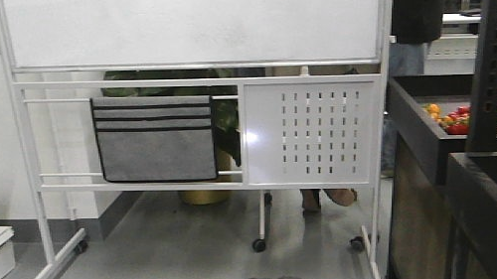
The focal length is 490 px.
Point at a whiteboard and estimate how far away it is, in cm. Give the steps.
Location: (69, 17)
Edge pixels: (2, 18), (383, 18)
Size in the image = 383 - 2 = 381 px
True size ≈ 117.3 cm
Distance from the camera = focal length * true size / size in the image = 490 * 117.3 / 381 = 150.9 cm
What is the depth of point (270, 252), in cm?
207.4
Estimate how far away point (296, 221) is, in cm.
234.0
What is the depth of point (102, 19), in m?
1.526
